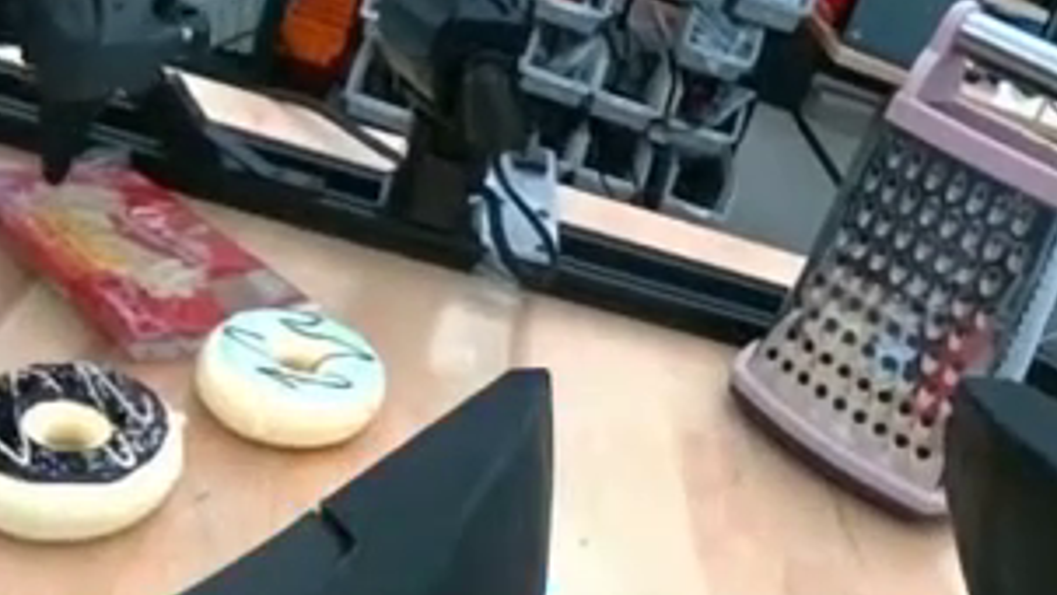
How wide is the white-iced doughnut seen at [292, 383] where the fingers would close on it? [centimeters] Leave out the unit. 8.0
What distance separates the white-iced doughnut seen at [292, 383] from the camera? [centimeters] Leave out the unit. 49.3
